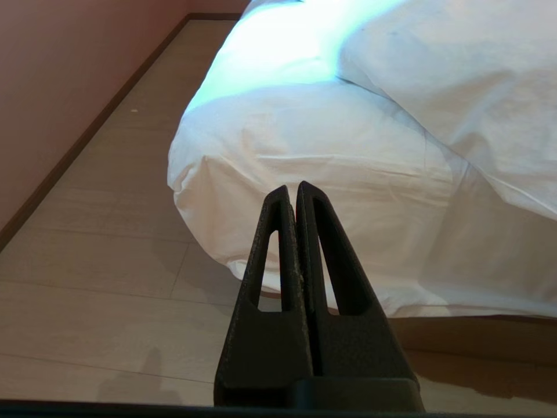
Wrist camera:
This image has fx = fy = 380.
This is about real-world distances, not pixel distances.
What is the Euclidean distance between pixel 115,212 and pixel 232,237?
=> 27.4 inches
i need the depth for pixel 115,212
=> 45.7 inches
Which one is more in the foreground, pixel 76,195 or pixel 123,365?
=> pixel 123,365
How far back from the lens is pixel 543,400?
=> 32.2 inches
Say which is more distant from the camera: pixel 397,36 or pixel 232,237.
=> pixel 232,237
What's the camera depth reading for pixel 467,378?
=> 33.5 inches
